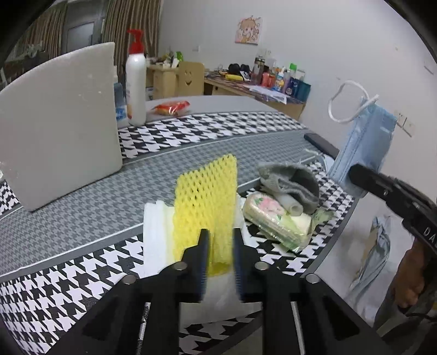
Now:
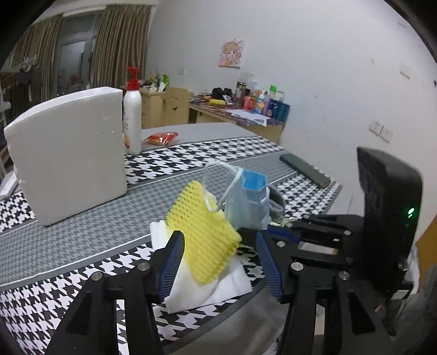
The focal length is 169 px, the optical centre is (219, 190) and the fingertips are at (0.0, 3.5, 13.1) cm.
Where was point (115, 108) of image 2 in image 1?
[101, 63]
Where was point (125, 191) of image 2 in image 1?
[120, 166]
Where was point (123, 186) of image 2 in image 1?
[118, 162]
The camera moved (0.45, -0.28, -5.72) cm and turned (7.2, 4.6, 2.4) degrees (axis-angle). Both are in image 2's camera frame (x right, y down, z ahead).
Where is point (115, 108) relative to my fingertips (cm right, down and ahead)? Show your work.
In image 1: (101, 63)
Lens distortion: too large to triangulate
Estimated depth: about 15.7 cm
Right of the camera: about -12.6 cm
Down from the camera: about -9.9 cm
Offset = (right, down, depth) - fingertips = (-12.6, -9.9, 15.7) - (0.0, 3.5, 13.1) = (-12.6, -13.4, 2.6) cm
Is that point where the fingertips would close? no
